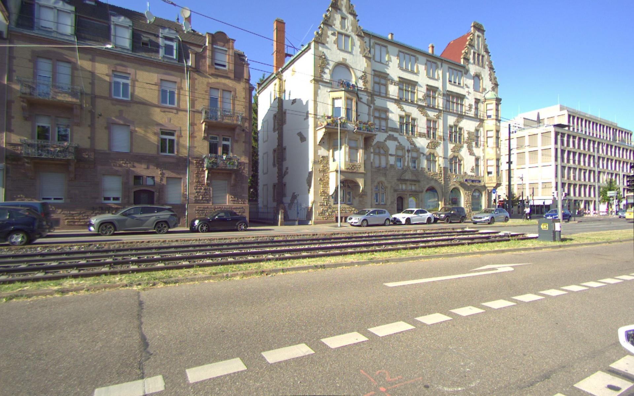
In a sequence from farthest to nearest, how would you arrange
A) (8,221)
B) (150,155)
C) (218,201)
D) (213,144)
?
(213,144) → (218,201) → (150,155) → (8,221)

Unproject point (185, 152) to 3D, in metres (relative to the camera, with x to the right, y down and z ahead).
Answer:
(-9.97, -3.40, 24.13)

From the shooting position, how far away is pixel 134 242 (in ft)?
40.2

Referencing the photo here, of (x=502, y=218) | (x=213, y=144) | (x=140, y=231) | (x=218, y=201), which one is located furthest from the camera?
(x=213, y=144)

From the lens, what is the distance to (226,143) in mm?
30269

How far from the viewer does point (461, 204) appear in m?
40.4

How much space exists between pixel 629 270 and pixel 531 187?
8275 centimetres

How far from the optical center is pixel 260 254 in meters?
9.01

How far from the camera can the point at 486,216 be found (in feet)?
97.1

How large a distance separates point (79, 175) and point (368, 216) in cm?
2060

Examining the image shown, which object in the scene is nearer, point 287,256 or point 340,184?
point 287,256

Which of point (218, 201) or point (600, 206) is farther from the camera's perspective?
point (600, 206)

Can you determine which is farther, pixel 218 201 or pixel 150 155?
pixel 218 201

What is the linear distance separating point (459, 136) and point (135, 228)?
36.6 meters

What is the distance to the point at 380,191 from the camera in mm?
34424

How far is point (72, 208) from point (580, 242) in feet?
88.0

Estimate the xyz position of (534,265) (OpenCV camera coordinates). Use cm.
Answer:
(507, 146, 766)

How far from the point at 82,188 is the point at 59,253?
42.3ft

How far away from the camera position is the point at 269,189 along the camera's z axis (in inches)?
1448

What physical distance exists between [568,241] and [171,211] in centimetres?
1945

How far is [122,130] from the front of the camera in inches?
878

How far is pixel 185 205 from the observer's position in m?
23.9

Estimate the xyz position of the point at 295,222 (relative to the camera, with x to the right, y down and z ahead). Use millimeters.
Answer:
(-2139, 1845, 28393)
